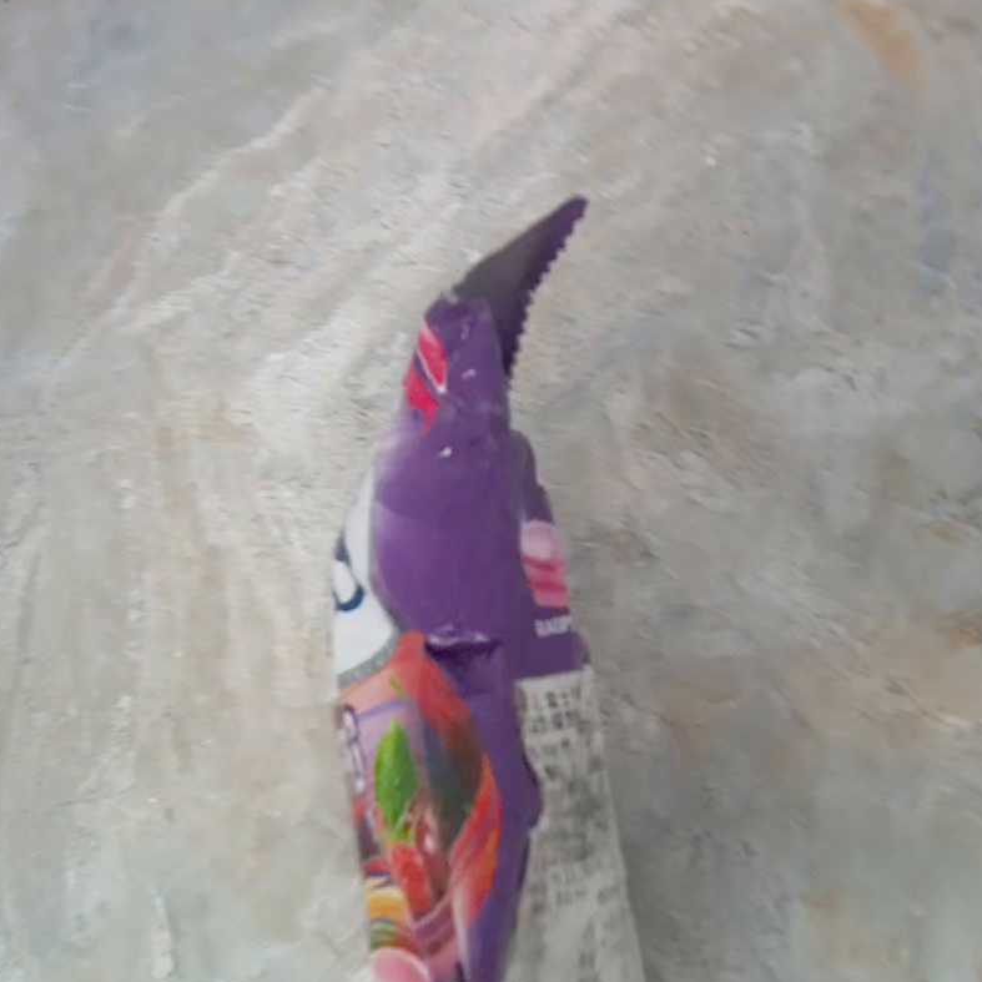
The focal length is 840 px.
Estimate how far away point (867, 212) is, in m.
0.18
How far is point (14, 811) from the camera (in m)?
0.27
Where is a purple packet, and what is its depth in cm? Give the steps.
Position in the image: (463, 670)
Endpoints: (348, 778), (603, 755)
Apparent size = sqrt((603 - 348)^2 + (778 - 755)^2) = 256 px
Actual size: about 2.8 cm
Depth = focal length * actual size / apparent size = 840 * 2.8 / 256 = 9.2 cm
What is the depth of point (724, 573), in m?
0.18
